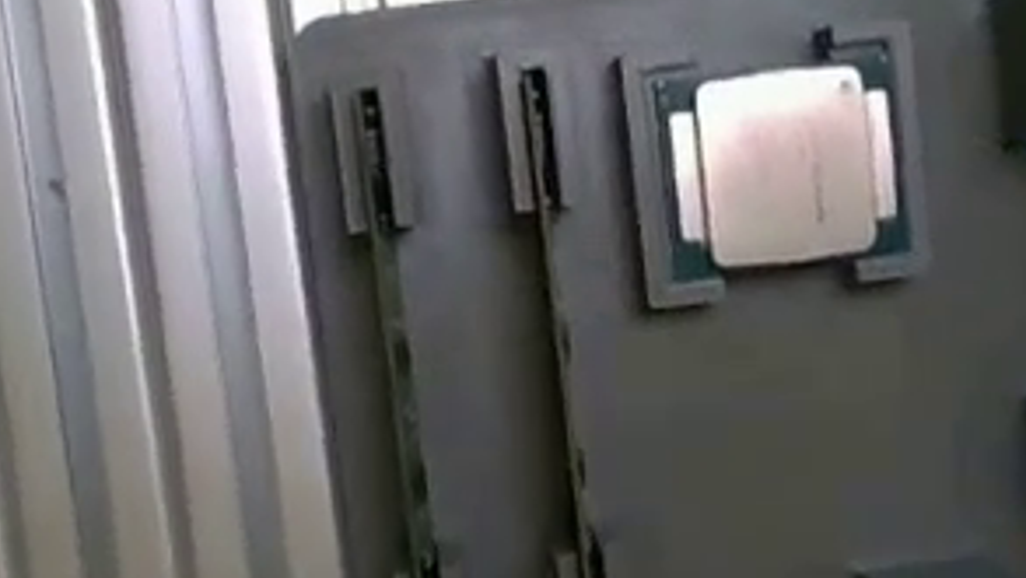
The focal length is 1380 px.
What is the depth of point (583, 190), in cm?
31.6
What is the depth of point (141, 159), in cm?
32.4
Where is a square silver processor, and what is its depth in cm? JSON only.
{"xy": [786, 138], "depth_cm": 30.3}
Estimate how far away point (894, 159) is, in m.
0.306
